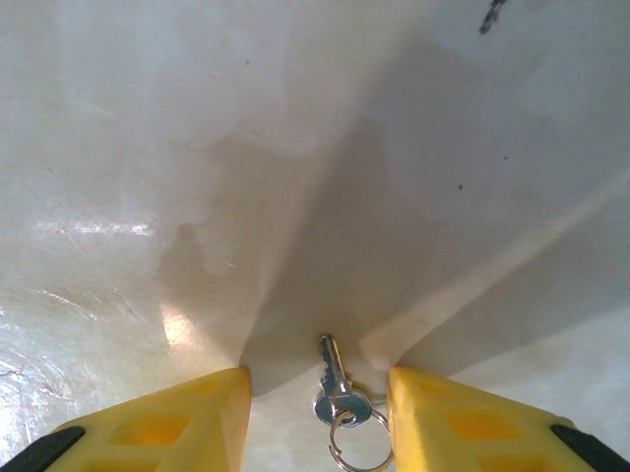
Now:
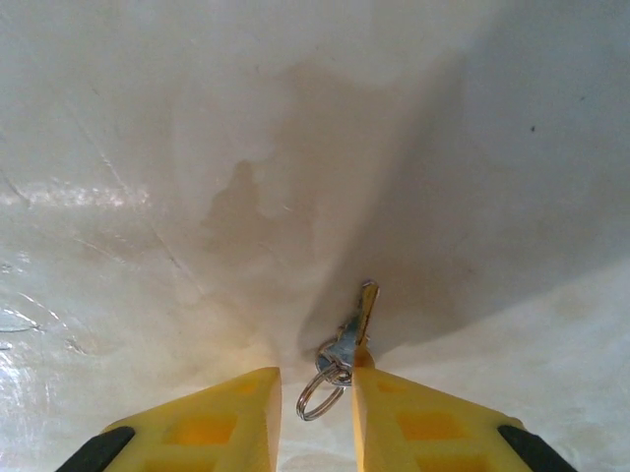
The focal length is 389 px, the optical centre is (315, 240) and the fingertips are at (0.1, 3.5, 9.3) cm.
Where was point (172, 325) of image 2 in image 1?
[138, 371]
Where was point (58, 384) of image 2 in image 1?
[37, 425]
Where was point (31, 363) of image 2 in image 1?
[11, 404]
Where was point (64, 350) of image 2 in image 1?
[40, 393]
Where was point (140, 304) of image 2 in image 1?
[105, 351]
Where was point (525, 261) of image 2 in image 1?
[476, 311]
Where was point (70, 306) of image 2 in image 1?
[42, 353]
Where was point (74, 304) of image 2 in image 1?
[46, 351]
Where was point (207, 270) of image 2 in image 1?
[164, 321]
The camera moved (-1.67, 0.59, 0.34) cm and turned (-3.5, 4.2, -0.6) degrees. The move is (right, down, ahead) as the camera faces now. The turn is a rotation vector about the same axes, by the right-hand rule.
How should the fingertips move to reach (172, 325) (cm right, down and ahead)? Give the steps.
Match in image 1: (138, 371)
Lens distortion: small
Corrected for the turn = (138, 371) rotated by (3.5, -4.2, 0.6) degrees = (105, 347)
Parallax in x = 105 - 172 = -67 px
Pixels from centre = 105 - 315 = -210 px
Depth = (focal length * move right - pixels from centre * move ahead) / parallax = (389 * (-1.67) - (-210) * 0.34) / (-67) = (-649.63 - (-71.4)) / (-67) = -578.23 / (-67) = 8.6 cm
Right of the camera = (x - centre x) * depth / focal length = (172 - 315) * 8.6 / 389 = -3.2 cm
Down from the camera = (y - centre y) * depth / focal length = (325 - 240) * 8.6 / 389 = 1.9 cm
Offset = (right, down, depth) - fingertips = (-3.2, 1.9, 8.6) - (0.1, 3.5, 9.3) = (-3.3, -1.6, -0.7) cm
Would the fingertips close on that exact spot? maybe
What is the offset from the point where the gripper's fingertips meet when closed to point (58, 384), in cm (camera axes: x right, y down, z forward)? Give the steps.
Match in image 1: (37, 425)
Lens distortion: small
Corrected for the turn = (37, 425) rotated by (3.5, -4.2, 0.6) degrees = (-2, 403)
Parallax in x = -2 - 58 = -60 px
Pixels from centre = -2 - 315 = -317 px
Depth = (focal length * move right - pixels from centre * move ahead) / parallax = (389 * (-1.67) - (-317) * 0.34) / (-60) = (-649.63 - (-107.78)) / (-60) = -541.85 / (-60) = 9.0 cm
Right of the camera = (x - centre x) * depth / focal length = (58 - 315) * 9.0 / 389 = -5.9 cm
Down from the camera = (y - centre y) * depth / focal length = (384 - 240) * 9.0 / 389 = 3.3 cm
Offset = (right, down, depth) - fingertips = (-5.9, 3.3, 9.0) - (0.1, 3.5, 9.3) = (-6.0, -0.2, -0.3) cm
Would the fingertips close on that exact spot? no
